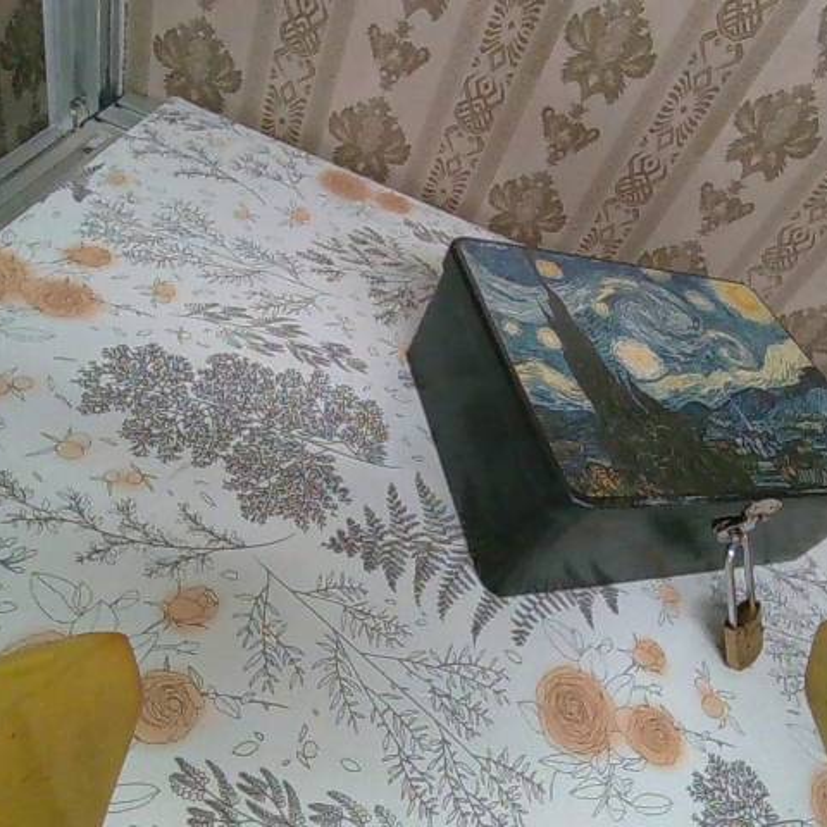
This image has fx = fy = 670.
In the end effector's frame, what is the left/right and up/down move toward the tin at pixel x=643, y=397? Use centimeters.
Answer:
The alignment correction needed for the tin at pixel x=643, y=397 in gripper coordinates is 9.0 cm right and 6.8 cm down.
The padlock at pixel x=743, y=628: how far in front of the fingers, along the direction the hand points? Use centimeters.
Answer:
19.4 cm in the pointing direction.
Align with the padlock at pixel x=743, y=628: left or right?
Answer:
Right for the padlock at pixel x=743, y=628.
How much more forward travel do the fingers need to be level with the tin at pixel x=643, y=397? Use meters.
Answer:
Estimated 0.238 m.
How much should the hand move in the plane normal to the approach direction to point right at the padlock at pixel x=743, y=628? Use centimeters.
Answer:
In the gripper's own frame, pointing the fingers straight at the padlock at pixel x=743, y=628 calls for a shift of 14.5 cm right and 17.8 cm down.
